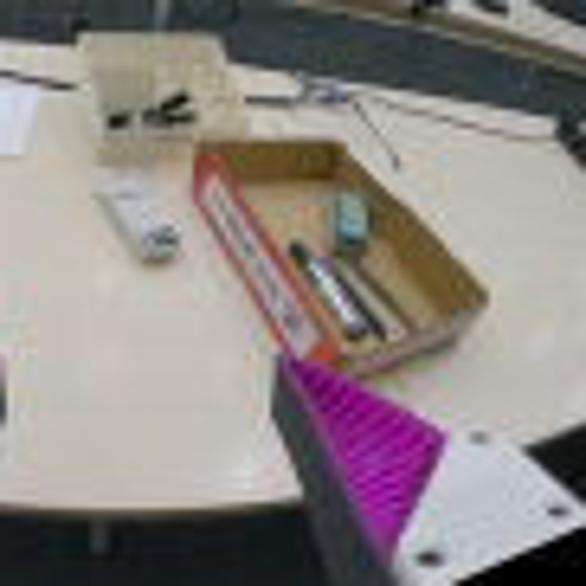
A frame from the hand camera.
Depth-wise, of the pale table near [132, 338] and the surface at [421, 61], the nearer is the pale table near [132, 338].
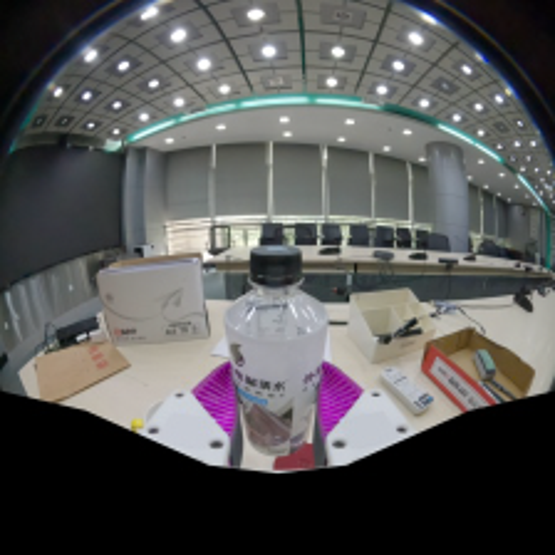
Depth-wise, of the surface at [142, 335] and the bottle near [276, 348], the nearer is the bottle near [276, 348].
